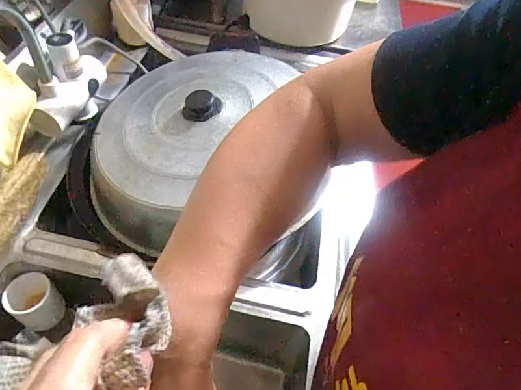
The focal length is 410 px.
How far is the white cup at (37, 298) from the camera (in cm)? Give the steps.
Edges: (12, 279), (57, 324)
Actual size ~ 8.6 cm
Apparent size = sqrt((57 - 12)**2 + (324 - 279)**2) = 64 px
Depth = focal length * actual size / apparent size = 410 * 8.6 / 64 = 55.1 cm
